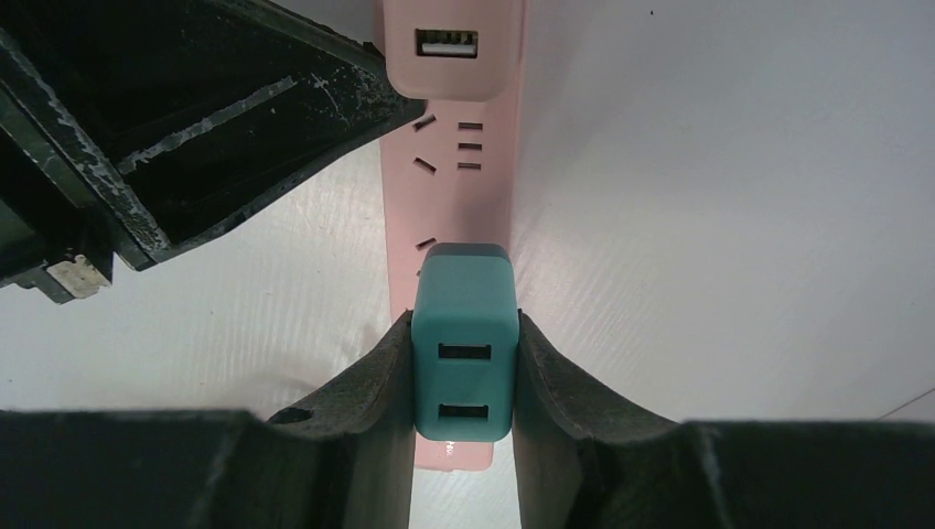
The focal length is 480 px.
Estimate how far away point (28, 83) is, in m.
0.08
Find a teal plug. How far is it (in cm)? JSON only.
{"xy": [465, 314], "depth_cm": 11.6}
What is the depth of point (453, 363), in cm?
11.6
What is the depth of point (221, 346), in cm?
24.3
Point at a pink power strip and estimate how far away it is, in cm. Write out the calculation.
Location: (449, 153)
Edge pixels: (382, 159), (515, 156)
Size in the image = √((515 - 382)² + (159 - 156)²) = 133 px
True size ≈ 4.3 cm
Distance = focal length · true size / size in the image = 480 · 4.3 / 133 = 15.5 cm
